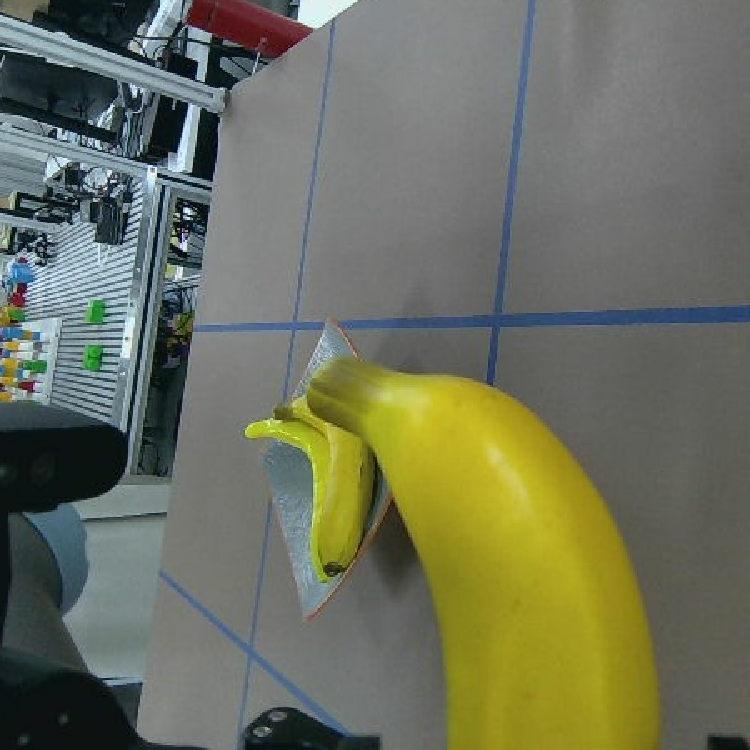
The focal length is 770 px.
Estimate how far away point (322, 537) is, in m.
0.654
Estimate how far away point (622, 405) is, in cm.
51.7
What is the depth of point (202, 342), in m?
1.220
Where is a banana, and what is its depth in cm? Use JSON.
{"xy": [549, 657], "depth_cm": 13.4}
